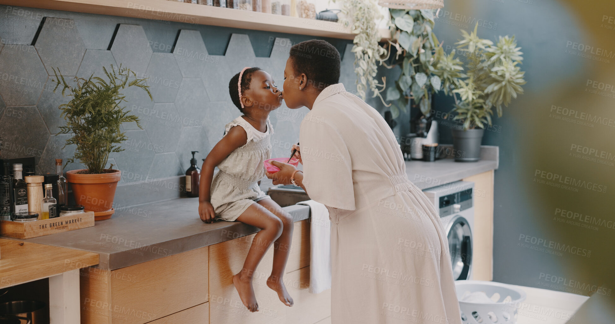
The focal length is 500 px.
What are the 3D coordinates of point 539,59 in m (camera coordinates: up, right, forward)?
(0.68, 1.55, 3.31)

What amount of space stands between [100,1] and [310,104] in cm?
85

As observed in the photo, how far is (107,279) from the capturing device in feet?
4.41

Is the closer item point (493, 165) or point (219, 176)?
point (219, 176)

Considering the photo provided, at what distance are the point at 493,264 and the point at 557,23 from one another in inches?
67.6

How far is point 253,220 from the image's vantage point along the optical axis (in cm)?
175

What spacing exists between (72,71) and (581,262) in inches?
125

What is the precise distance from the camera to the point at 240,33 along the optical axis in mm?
2516

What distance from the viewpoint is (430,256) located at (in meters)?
1.50

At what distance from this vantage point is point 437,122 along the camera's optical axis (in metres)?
3.80

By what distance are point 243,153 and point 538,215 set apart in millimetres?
2399

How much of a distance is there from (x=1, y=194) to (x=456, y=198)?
2.31 meters

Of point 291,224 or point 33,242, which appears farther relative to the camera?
point 291,224

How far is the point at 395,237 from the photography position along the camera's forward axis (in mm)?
1473

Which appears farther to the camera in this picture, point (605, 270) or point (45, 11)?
point (605, 270)

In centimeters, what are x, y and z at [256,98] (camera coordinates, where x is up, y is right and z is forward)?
(24, -19, 184)

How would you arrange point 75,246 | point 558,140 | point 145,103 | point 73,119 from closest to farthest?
point 75,246, point 73,119, point 145,103, point 558,140

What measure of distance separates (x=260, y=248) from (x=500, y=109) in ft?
7.45

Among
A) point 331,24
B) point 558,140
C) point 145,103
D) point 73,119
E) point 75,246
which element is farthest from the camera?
point 558,140

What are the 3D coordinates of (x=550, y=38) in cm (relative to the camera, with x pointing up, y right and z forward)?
(82, 160, 326)

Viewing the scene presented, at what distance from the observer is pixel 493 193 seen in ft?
11.8

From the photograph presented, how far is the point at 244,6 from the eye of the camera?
227 cm

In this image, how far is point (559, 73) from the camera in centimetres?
323
